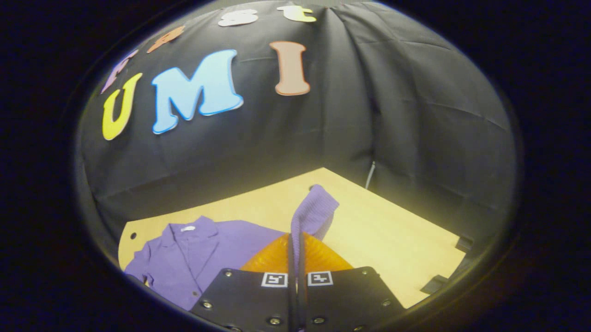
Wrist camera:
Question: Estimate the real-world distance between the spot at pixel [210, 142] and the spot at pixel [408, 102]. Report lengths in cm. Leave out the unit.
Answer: 80

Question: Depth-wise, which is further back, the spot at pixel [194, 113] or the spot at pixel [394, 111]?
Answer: spot at pixel [394, 111]

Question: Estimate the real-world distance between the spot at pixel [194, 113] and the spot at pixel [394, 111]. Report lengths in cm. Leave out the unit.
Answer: 80

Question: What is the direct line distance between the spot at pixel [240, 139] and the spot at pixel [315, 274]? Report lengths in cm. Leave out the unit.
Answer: 51

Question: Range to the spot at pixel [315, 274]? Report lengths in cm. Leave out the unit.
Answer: 6

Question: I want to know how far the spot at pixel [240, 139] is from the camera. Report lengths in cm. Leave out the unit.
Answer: 49

